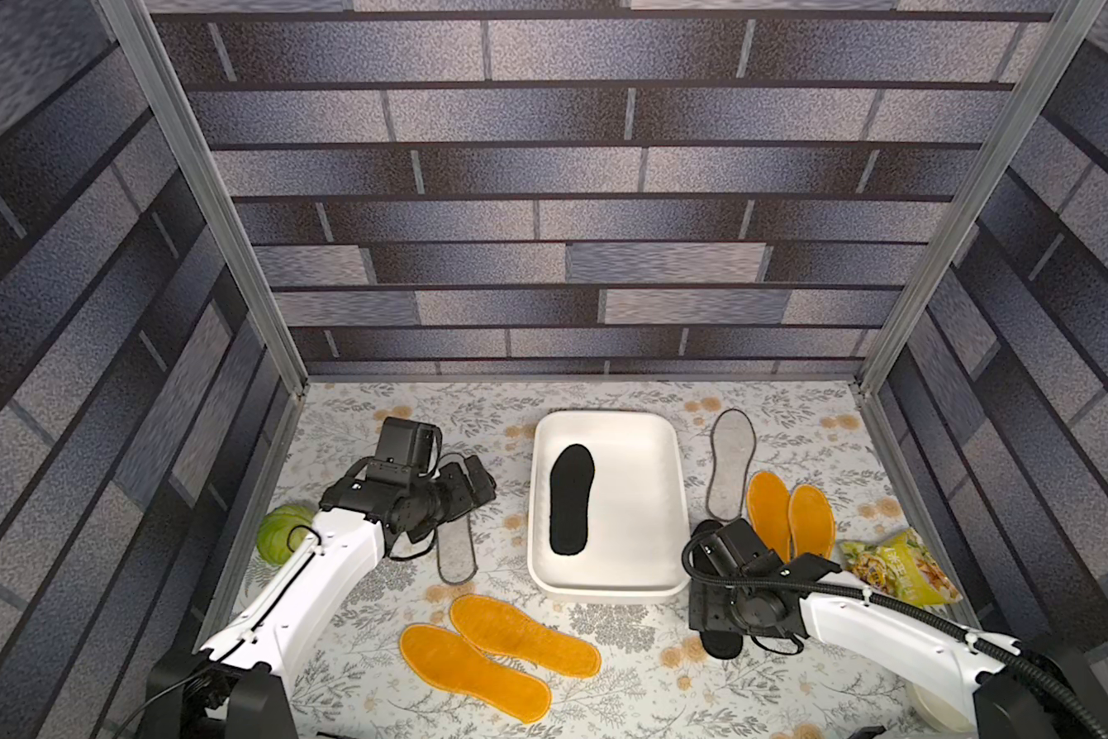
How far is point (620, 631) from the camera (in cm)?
90.2
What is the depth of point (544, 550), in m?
0.987
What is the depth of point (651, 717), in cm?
82.7
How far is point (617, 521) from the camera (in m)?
1.011
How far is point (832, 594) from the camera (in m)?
0.596
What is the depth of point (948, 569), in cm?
102.4
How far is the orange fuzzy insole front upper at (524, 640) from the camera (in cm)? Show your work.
Actual span ≈ 23.8 cm
Edge pixels: (450, 611), (598, 668)
Apparent span = √((598 − 450)² + (668 − 611)²) = 159 px
Focal length ≈ 600 px
Distance from the camera = focal length × actual span ÷ apparent span = 600 × 23.8 ÷ 159 = 89.8 cm
